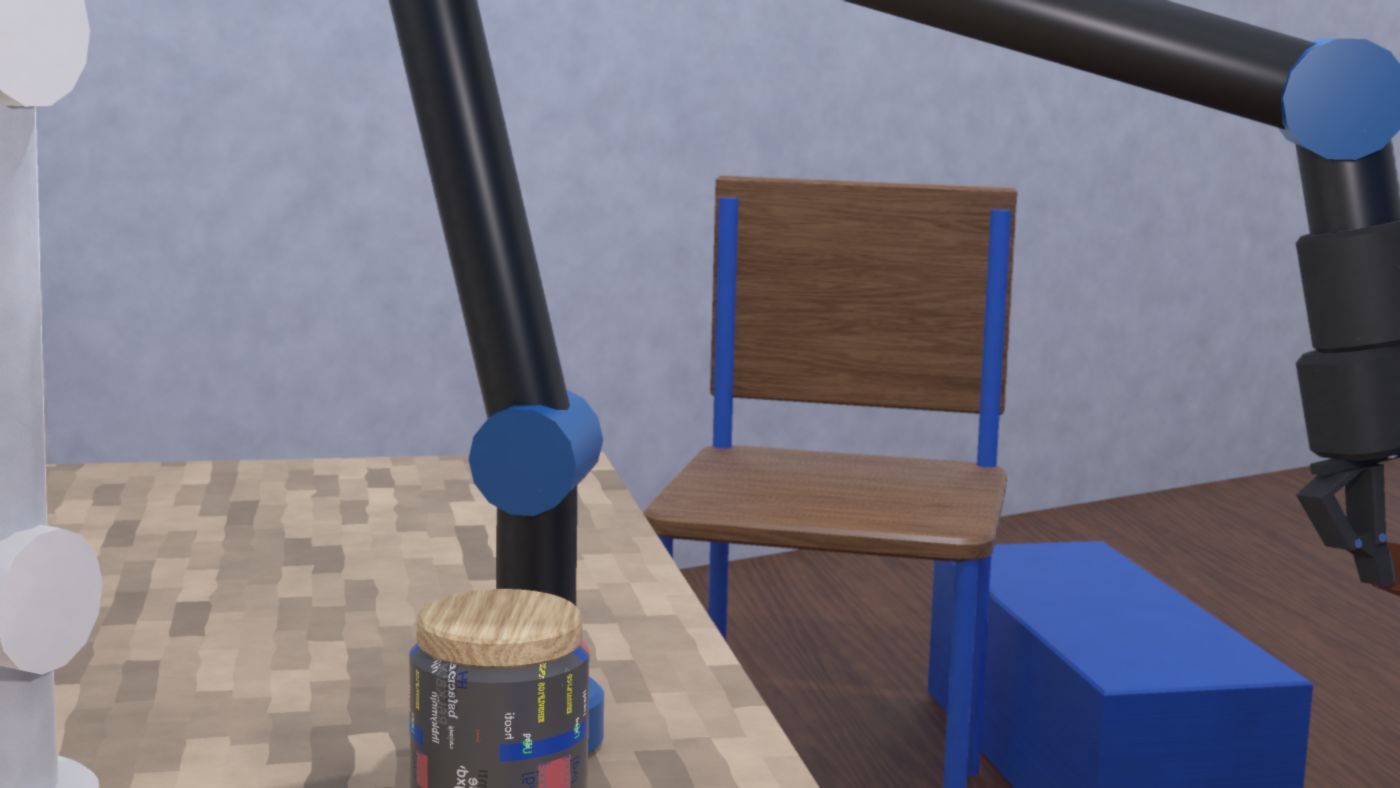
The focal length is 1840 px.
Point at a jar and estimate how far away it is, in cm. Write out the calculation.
Location: (499, 692)
Edges: (409, 688), (588, 688)
Apparent span = 588 - 409 = 179 px
Real span ~ 8.6 cm
Distance from the camera = focal length * real span / apparent span = 1840 * 8.6 / 179 = 88.4 cm
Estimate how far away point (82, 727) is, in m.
1.115
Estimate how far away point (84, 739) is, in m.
1.097
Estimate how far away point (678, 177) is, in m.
3.480
